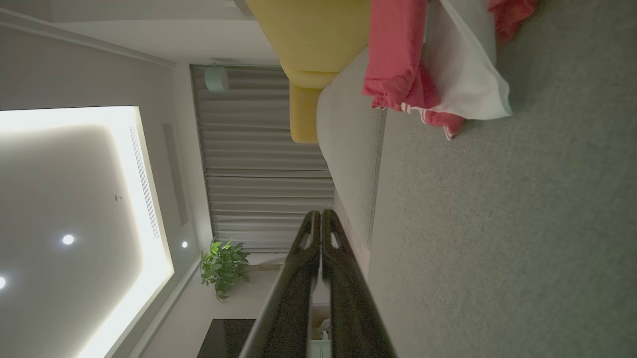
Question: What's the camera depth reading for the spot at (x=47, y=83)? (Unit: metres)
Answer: Depth: 1.66 m.

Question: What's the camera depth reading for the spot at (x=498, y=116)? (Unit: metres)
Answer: Depth: 0.13 m.

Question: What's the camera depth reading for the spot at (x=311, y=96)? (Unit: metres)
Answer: Depth: 2.61 m.

